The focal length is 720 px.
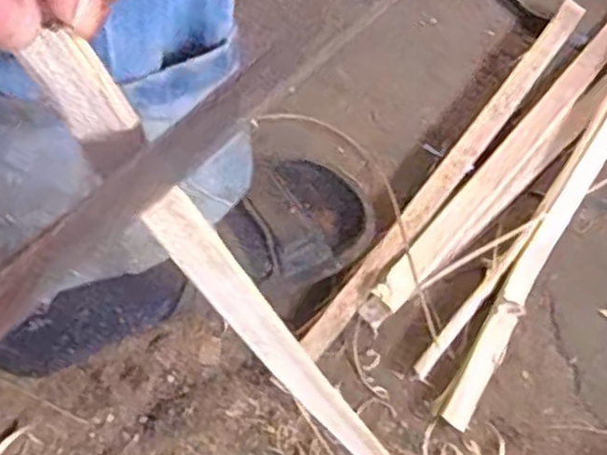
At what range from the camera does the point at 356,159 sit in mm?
589

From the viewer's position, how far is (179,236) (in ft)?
0.763

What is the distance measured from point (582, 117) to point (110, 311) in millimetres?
412

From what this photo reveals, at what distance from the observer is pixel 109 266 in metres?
0.424

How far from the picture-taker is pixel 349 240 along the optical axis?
533mm

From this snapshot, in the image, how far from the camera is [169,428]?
517 millimetres

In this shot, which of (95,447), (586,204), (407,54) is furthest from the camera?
(407,54)

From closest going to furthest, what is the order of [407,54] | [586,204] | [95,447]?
[95,447] < [586,204] < [407,54]

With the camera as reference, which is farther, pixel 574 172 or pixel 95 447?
pixel 574 172

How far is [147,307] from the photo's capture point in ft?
1.541

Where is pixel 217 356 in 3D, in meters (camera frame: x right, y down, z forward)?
(-0.062, 0.094, 0.538)

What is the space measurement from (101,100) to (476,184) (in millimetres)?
434

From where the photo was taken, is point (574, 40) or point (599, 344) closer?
point (599, 344)

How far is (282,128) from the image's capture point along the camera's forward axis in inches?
23.71

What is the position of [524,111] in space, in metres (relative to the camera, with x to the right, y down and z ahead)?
(0.188, -0.099, 0.598)

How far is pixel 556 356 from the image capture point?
52.8cm

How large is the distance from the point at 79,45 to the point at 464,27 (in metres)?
0.527

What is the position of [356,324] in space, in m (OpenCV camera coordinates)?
(0.039, 0.072, 0.535)

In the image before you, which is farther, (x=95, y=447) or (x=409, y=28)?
(x=409, y=28)

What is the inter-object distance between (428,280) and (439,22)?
0.825 feet

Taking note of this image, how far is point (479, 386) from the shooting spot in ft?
1.693

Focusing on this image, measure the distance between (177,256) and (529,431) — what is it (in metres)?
0.362

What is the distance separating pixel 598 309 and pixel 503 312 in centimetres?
7.9
